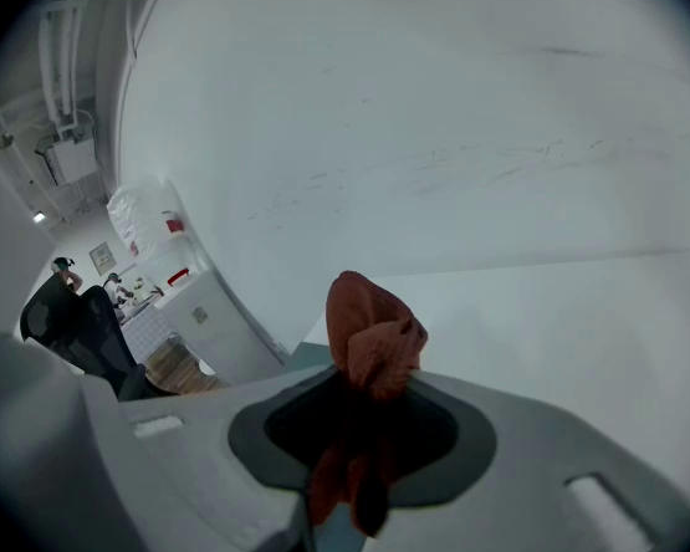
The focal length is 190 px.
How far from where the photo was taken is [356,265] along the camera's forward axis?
0.402 meters

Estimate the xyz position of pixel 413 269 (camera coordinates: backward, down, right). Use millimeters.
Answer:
(-340, -13, 129)

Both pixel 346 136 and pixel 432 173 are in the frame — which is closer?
pixel 432 173

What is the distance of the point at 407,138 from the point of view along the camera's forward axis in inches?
9.19

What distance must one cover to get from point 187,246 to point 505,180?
111.3 centimetres

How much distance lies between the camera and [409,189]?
0.894 feet

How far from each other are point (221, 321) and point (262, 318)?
0.741ft

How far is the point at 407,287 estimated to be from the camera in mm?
301

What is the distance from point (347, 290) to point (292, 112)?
367mm

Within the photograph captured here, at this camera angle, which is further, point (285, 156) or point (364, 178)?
point (285, 156)

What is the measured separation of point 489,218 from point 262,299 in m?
0.736

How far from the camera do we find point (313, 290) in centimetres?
51.5

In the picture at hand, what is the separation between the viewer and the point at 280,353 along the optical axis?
0.971 metres

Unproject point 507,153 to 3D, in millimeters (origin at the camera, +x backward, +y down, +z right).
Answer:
(-176, -170, 219)

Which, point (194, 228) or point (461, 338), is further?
point (194, 228)

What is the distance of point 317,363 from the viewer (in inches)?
8.68

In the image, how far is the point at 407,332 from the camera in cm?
9.7
